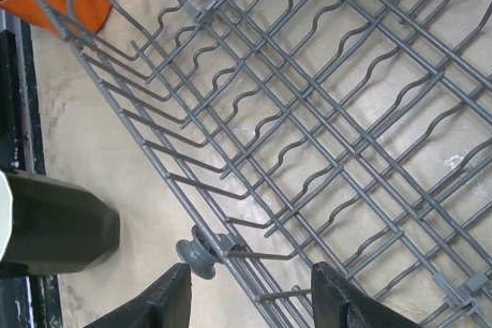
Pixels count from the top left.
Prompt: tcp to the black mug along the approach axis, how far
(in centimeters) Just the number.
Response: 9.6

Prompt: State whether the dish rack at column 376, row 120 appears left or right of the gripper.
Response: right

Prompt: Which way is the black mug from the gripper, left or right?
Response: left

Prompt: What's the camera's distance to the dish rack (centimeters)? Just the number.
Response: 28.5

